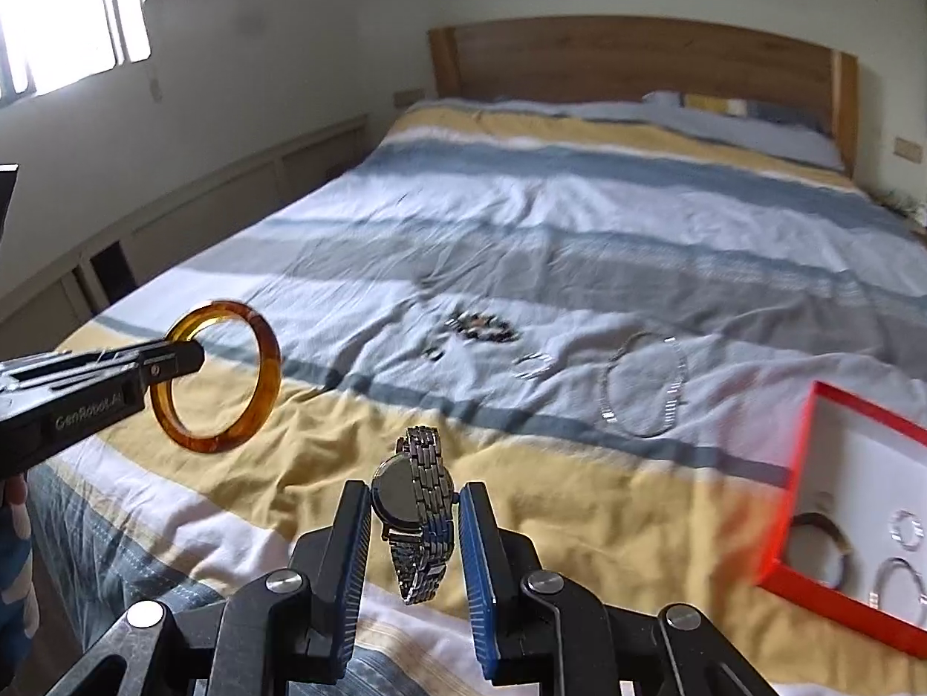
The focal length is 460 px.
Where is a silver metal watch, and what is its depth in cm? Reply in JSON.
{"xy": [410, 485], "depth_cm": 12.1}
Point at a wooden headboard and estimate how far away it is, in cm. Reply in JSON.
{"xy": [538, 59], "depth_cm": 150.6}
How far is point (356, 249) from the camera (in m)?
0.757
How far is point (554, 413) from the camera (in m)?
0.392
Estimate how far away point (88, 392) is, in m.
0.126
